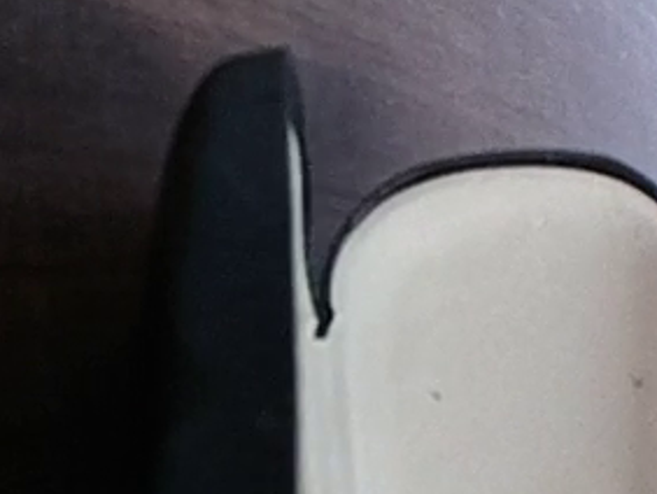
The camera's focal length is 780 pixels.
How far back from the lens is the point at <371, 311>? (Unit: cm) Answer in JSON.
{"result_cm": 11.3}
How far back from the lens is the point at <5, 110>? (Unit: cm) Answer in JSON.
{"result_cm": 8.7}
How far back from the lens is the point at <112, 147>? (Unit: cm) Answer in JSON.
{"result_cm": 10.0}
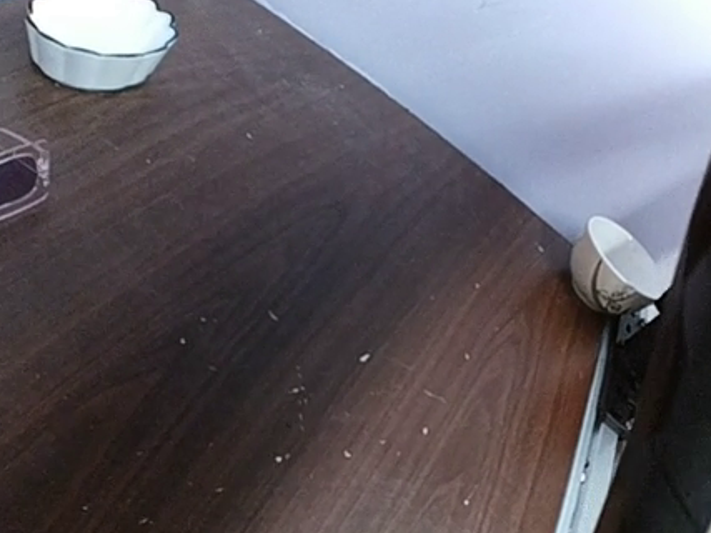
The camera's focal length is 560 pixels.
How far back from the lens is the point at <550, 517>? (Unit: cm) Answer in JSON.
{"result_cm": 35.2}
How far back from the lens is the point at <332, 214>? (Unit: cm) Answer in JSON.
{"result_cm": 47.1}
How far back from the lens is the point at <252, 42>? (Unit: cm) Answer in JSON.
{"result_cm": 61.6}
